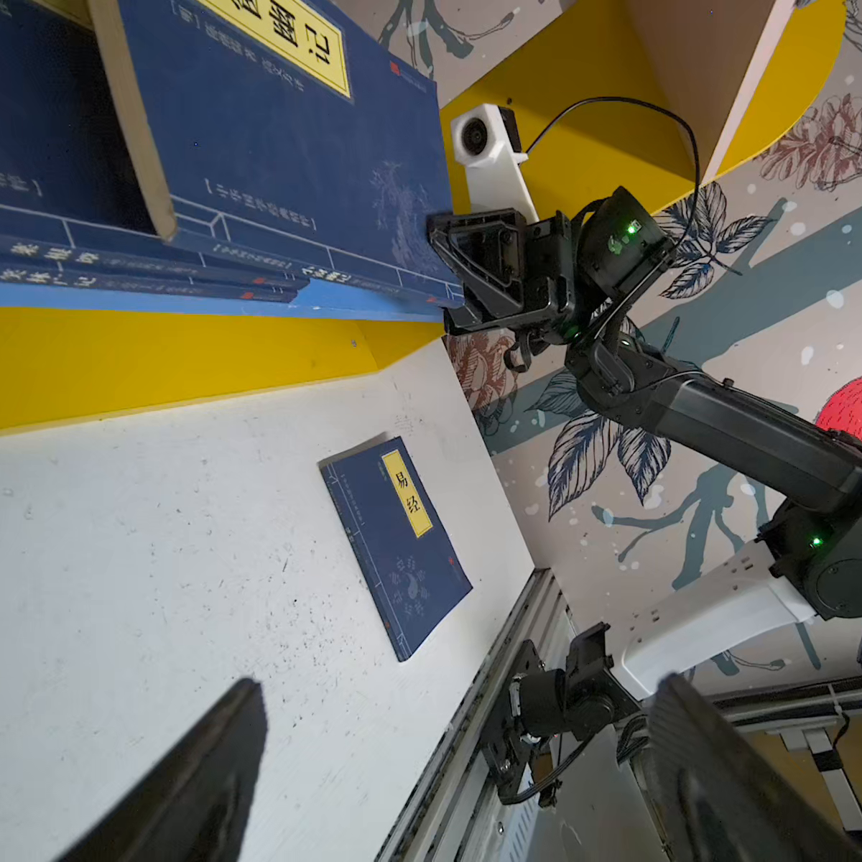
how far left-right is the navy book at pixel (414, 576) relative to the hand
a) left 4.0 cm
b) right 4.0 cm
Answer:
a)
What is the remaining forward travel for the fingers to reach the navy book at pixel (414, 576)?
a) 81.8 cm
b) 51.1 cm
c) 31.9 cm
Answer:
c)
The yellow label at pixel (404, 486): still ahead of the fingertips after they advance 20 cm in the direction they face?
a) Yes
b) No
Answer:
a)
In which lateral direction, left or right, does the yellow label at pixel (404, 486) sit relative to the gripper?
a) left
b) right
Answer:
a)
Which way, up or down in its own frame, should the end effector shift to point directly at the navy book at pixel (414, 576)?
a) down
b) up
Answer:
a)
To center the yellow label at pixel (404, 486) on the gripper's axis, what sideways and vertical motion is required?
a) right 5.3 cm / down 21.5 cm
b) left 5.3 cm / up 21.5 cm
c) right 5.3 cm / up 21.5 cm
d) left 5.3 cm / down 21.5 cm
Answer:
d)
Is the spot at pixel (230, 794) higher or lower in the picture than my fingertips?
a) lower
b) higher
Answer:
a)
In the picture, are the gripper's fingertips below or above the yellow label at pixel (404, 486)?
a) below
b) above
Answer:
a)
